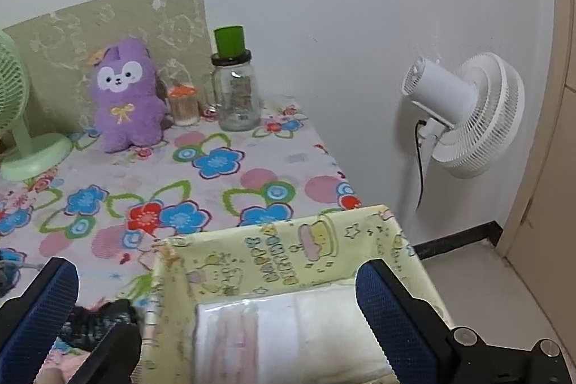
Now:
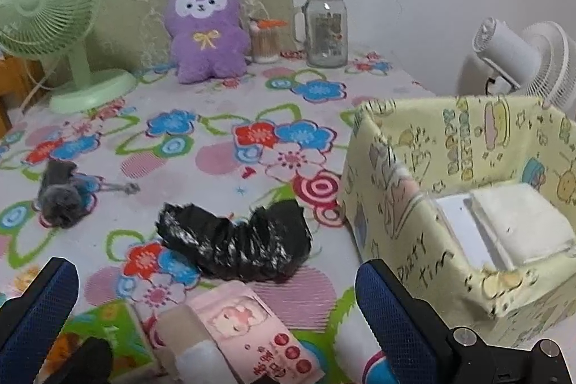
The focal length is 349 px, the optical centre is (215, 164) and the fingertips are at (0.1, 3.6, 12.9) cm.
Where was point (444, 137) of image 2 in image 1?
[252, 257]
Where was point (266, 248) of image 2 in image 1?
[100, 336]
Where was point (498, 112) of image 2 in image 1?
[318, 231]
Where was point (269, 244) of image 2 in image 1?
[104, 333]
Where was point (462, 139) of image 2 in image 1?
[276, 256]
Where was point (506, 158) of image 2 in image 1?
[341, 262]
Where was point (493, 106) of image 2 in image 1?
[310, 227]
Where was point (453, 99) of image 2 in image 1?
[257, 227]
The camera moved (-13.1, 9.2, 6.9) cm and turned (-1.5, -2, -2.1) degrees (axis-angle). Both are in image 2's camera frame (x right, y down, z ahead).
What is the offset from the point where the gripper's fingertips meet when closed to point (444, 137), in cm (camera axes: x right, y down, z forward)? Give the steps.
Match in image 1: (252, 257)
Lens distortion: too large to triangulate
Estimated depth ≈ 21.8 cm
Right of the camera ≈ 17.0 cm
Down from the camera ≈ -2.0 cm
Offset = (right, down, depth) - fingertips = (17.0, -2.0, 21.8) - (0.1, 3.6, 12.9) = (16.9, -5.6, 8.9) cm
Between the fingers? no
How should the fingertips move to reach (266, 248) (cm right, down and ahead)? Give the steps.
Match in image 1: (100, 336)
Lens distortion: too large to triangulate
Estimated depth ≈ 21.9 cm
Right of the camera ≈ 3.3 cm
Down from the camera ≈ 5.4 cm
Offset = (right, down, depth) - fingertips = (3.3, 5.4, 21.9) - (0.1, 3.6, 12.9) = (3.2, 1.8, 9.0) cm
Between the fingers? no
